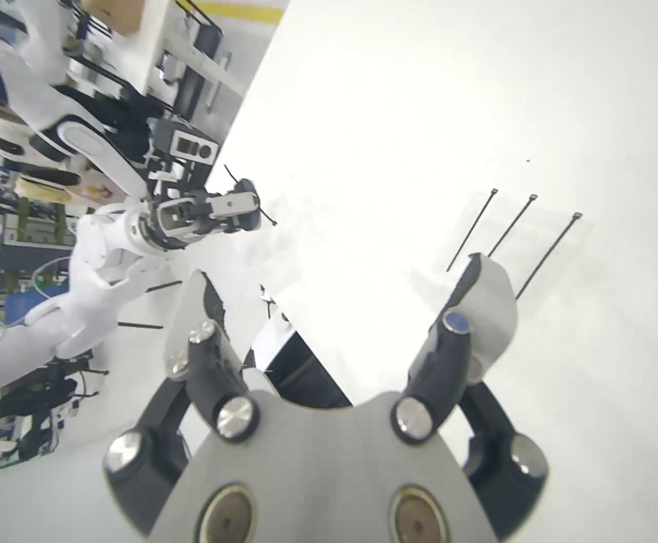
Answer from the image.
Let me know the depth of the spot at (169, 88). Report lengths in cm. Return JSON. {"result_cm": 221.9}
How much distance separates the camera from the spot at (514, 168) in cm? Return JSON. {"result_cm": 24.8}
Tell me how far into the scene the spot at (335, 203) sits, measured from the camera. Report lengths in cm. Return JSON. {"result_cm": 36.8}
What's the camera depth reading for the spot at (124, 16) in cm? Return JSON. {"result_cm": 103.1}
Report the depth value at the spot at (301, 115). Report lengths in cm. Return JSON. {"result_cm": 42.3}
Estimate, in the real 3D scene, the distance from the spot at (514, 168) to the spot at (335, 203). Report lengths in cm. Return JSON. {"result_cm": 22.3}
